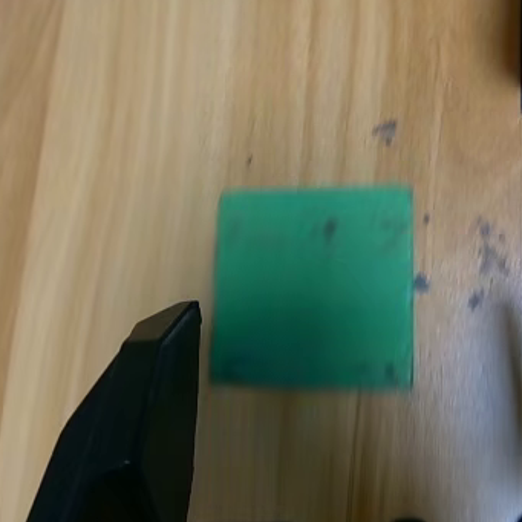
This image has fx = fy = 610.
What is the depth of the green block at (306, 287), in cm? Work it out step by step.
True size ≈ 5.1 cm
Edges: (213, 287), (415, 287)
Size in pixels = 415 - 213 = 202 px
Depth = focal length * true size / size in pixels = 610 * 5.1 / 202 = 15.4 cm
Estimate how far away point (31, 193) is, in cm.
17.1
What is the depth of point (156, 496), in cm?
8.3
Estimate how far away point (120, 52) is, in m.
0.176
